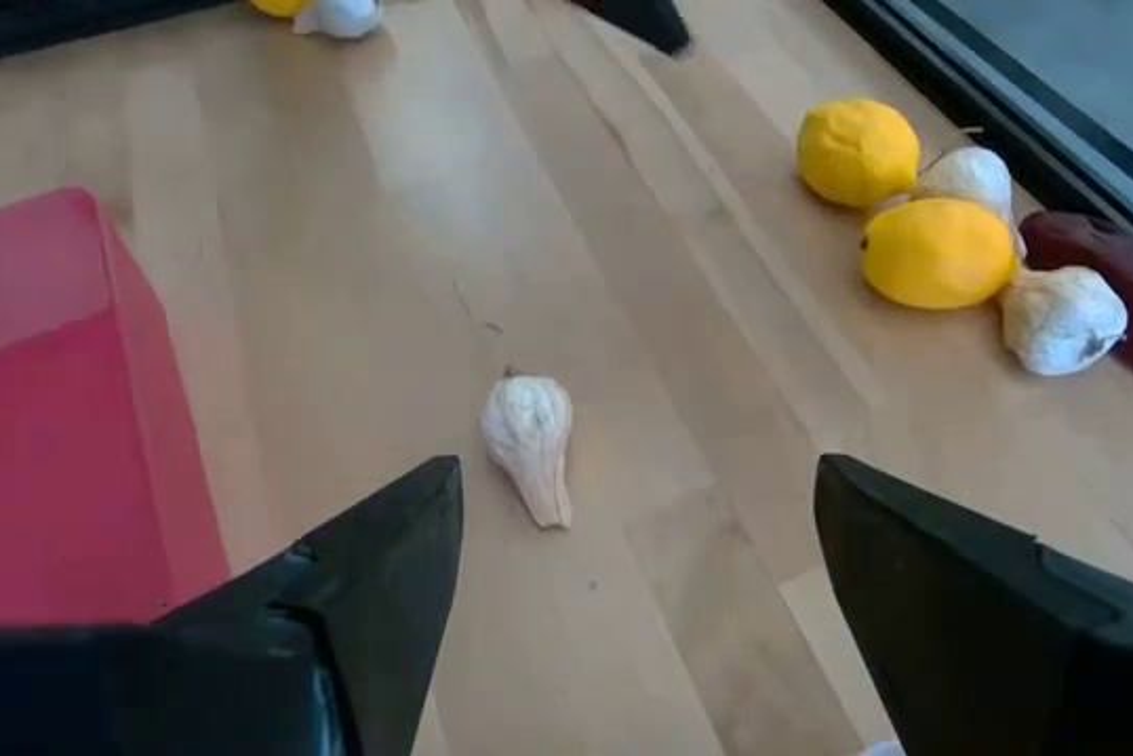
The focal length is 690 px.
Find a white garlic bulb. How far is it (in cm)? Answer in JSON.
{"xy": [965, 175], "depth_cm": 33.3}
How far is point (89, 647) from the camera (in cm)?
3.7
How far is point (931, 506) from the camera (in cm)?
8.5
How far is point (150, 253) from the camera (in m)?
0.386
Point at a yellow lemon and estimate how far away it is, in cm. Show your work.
Pixel: (858, 148)
Edge pixels: (799, 153), (919, 153)
Span in the image = 919 - 799 = 120 px
Physical span ≈ 5.8 cm
Depth = focal length * physical span / span in the image = 690 * 5.8 / 120 = 33.4 cm
